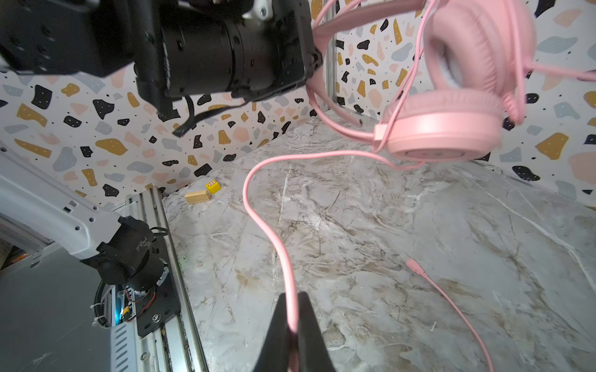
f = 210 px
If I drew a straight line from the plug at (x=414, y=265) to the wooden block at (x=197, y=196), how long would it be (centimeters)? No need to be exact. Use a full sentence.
The distance separating the plug at (x=414, y=265) and the wooden block at (x=197, y=196) is roughly 53 centimeters.
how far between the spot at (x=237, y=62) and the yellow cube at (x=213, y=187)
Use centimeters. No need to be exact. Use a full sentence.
The distance from the spot at (x=237, y=62) to the yellow cube at (x=213, y=187) is 47 centimeters.
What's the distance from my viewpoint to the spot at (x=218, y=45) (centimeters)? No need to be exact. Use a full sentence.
The camera sees the spot at (x=218, y=45) at a depth of 15 centimeters.
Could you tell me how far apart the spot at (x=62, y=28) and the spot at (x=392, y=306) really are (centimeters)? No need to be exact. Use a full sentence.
A straight line from the spot at (x=62, y=28) to the spot at (x=392, y=306) would be 45 centimeters long.
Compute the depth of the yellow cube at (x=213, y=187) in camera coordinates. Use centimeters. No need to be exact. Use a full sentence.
Measured from the camera, the yellow cube at (x=213, y=187) is 59 centimeters away.
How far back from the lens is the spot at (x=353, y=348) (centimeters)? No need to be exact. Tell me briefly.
The spot at (x=353, y=348) sits 31 centimeters from the camera.
